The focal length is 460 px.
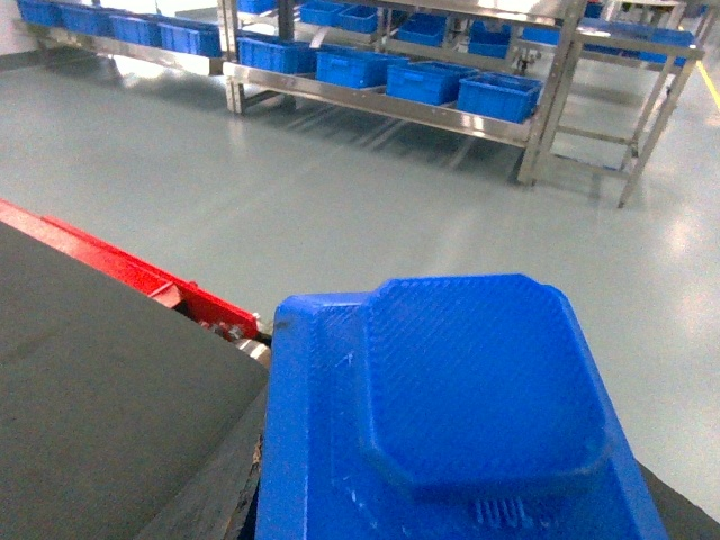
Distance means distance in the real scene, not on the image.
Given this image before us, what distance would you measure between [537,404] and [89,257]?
54.5cm

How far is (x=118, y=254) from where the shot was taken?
0.506 metres

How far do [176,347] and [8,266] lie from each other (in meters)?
0.228

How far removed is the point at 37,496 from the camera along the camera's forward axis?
29.3 cm

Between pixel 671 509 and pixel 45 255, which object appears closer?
pixel 671 509

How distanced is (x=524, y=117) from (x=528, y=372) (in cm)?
259.5

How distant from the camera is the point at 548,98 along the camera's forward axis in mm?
2278

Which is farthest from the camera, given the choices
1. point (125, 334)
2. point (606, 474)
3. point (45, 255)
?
point (45, 255)

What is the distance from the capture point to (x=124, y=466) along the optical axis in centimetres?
31.6

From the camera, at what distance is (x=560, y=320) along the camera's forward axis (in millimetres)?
68

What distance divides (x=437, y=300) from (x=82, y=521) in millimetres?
327

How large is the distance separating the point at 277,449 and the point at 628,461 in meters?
0.050

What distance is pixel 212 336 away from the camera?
0.415m

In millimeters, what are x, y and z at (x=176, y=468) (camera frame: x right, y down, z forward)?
(-140, 134, 326)

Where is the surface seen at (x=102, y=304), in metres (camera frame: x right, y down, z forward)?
(-0.258, 0.021, 0.436)

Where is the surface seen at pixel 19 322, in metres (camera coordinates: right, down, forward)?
(-0.318, 0.036, 0.409)

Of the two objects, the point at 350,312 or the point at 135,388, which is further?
the point at 135,388

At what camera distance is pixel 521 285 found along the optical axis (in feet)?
0.233

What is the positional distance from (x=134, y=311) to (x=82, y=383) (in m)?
0.087

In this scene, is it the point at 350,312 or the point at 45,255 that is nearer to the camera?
the point at 350,312

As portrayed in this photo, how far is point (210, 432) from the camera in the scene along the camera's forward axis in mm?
352

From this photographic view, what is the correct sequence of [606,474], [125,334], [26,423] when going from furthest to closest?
[125,334] > [26,423] > [606,474]

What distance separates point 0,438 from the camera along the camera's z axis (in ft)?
1.056
